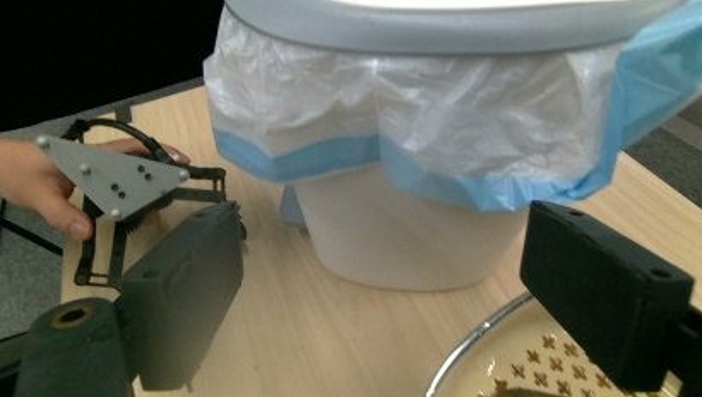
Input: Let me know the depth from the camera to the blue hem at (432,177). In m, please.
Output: ~0.16 m.
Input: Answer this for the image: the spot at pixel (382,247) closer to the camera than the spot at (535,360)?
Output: No.
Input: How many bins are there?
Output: There is one bin.
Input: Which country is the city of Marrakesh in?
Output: Marrakesh is in Morocco.
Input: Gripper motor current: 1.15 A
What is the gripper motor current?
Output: 1.15 A
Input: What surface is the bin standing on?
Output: It is standing on a light wood-grain tabletop.
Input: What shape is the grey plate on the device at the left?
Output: The grey plate is roughly triangular.
